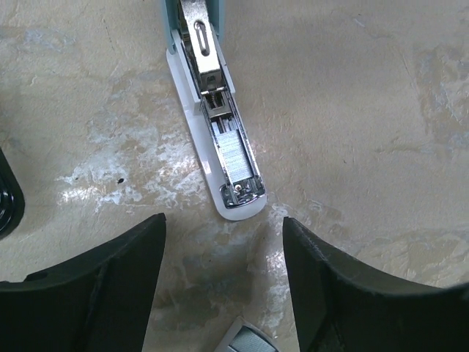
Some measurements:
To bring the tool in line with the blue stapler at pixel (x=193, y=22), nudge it left.
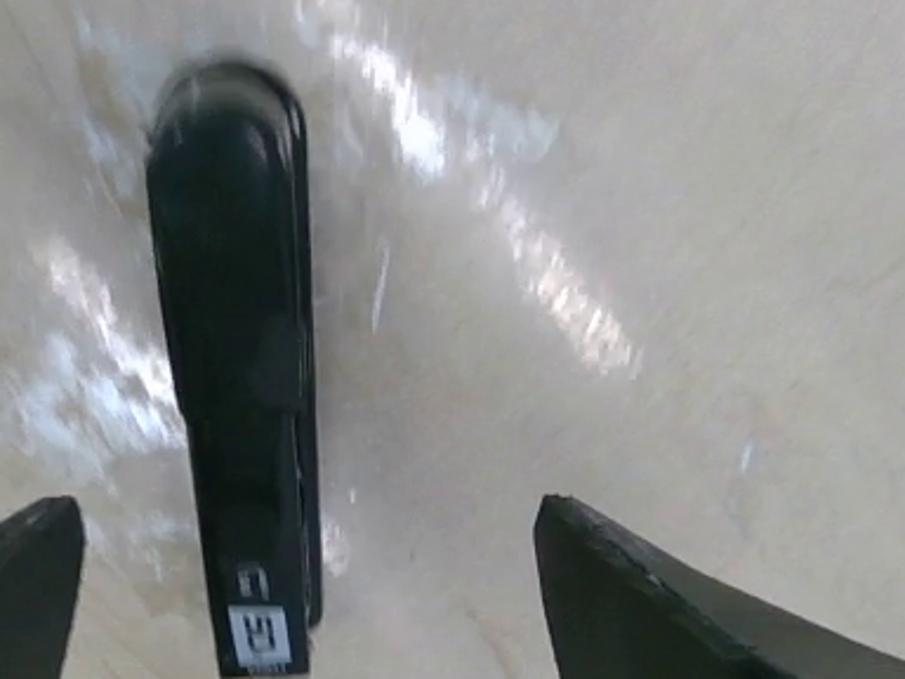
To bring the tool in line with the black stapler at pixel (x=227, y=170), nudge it left.
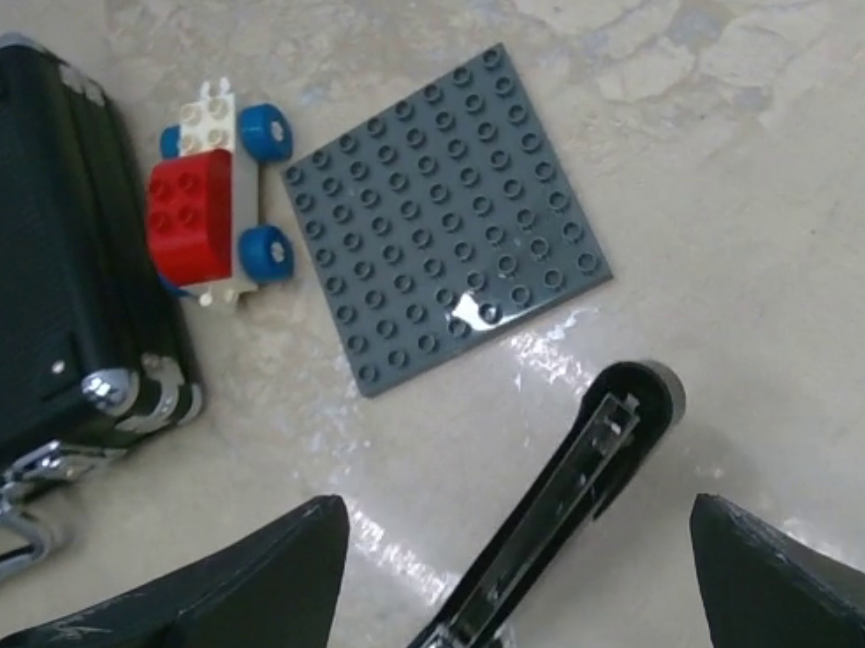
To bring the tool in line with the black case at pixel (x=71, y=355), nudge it left.
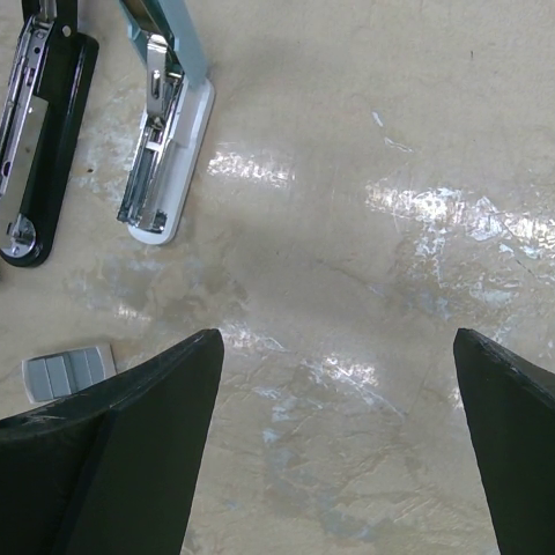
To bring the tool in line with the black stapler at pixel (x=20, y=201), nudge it left.
